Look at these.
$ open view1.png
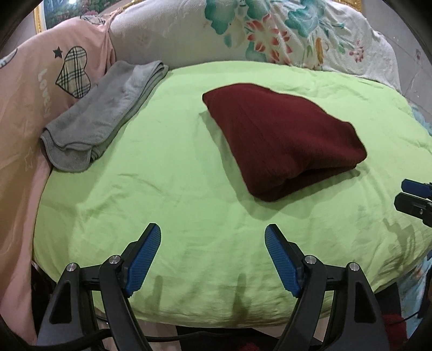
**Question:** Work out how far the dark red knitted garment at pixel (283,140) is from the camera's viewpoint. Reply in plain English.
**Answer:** The dark red knitted garment at pixel (283,140) lies at roughly 173 millimetres from the camera.

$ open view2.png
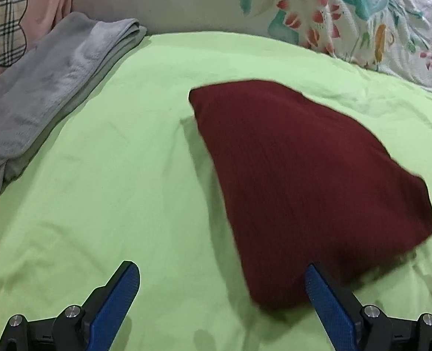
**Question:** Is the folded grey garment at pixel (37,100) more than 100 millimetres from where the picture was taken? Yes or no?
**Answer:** Yes

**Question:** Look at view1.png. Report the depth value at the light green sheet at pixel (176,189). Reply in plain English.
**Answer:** The camera sees the light green sheet at pixel (176,189) at a depth of 238 millimetres.

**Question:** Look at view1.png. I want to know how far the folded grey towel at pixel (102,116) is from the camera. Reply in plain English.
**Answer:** The photo places the folded grey towel at pixel (102,116) at a depth of 345 millimetres.

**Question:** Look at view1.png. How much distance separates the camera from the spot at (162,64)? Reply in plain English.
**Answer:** The depth at the spot at (162,64) is 484 millimetres.

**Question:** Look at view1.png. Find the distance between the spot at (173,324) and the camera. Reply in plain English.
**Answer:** The spot at (173,324) sits 155 millimetres from the camera.

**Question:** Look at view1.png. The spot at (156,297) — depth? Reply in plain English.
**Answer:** The spot at (156,297) appears at a camera distance of 154 millimetres.

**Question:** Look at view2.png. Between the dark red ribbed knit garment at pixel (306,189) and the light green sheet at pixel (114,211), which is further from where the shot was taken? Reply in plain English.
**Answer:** Checking the light green sheet at pixel (114,211) against the dark red ribbed knit garment at pixel (306,189), the farther from the camera turns out to be the light green sheet.

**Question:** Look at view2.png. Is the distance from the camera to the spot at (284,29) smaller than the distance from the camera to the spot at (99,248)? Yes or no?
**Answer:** No

